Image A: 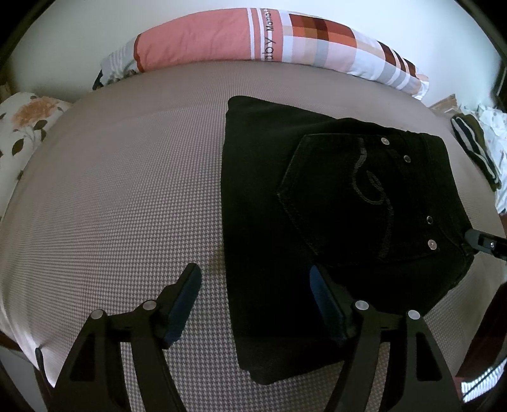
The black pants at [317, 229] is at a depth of 12.0 cm.
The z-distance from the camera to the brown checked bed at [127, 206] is 15.0 cm.
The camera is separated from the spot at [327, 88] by 30.4 cm.
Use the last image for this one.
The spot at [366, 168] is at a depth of 13.7 cm.
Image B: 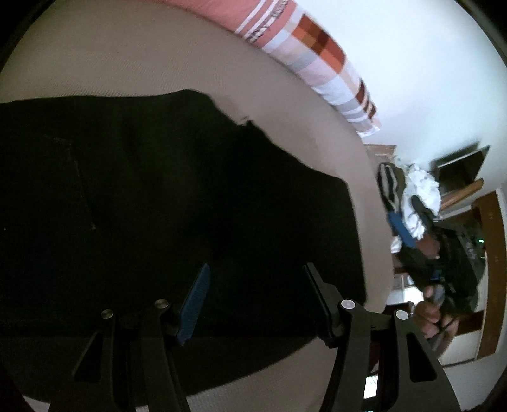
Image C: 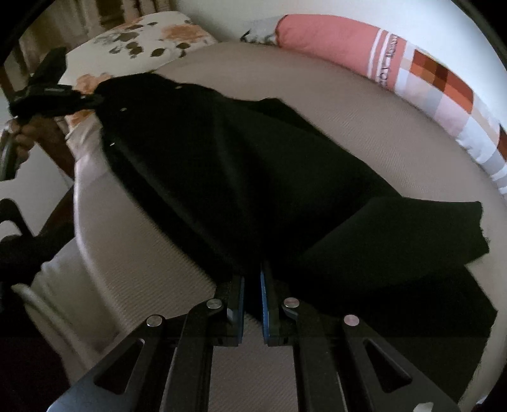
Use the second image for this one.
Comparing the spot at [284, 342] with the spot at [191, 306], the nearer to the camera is the spot at [191, 306].
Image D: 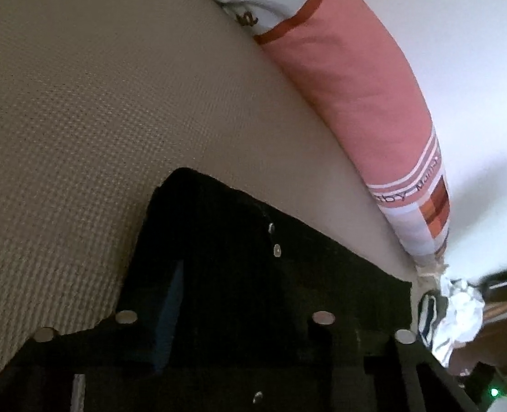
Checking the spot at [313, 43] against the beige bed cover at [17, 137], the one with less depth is the beige bed cover at [17, 137].
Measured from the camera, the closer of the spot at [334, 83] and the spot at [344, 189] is the spot at [334, 83].
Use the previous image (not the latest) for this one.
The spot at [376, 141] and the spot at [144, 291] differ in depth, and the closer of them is the spot at [144, 291].
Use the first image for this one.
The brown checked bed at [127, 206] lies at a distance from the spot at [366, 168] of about 20.9 cm.
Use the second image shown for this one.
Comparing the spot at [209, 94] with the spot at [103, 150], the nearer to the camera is the spot at [103, 150].
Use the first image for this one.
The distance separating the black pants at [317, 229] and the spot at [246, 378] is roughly 10.8 cm.
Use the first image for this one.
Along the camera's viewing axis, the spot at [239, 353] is 9.4 cm out.
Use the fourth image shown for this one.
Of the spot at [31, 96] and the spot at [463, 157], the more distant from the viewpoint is the spot at [463, 157].
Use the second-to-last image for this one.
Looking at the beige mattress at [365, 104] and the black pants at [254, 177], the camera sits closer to the black pants.
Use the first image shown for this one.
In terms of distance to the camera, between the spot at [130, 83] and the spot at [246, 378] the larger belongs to the spot at [130, 83].
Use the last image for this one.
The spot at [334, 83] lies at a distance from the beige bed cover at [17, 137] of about 30.7 cm.
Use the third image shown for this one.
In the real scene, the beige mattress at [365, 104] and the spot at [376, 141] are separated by 11.1 cm, point to point.
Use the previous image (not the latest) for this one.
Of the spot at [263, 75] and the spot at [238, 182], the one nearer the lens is the spot at [238, 182].
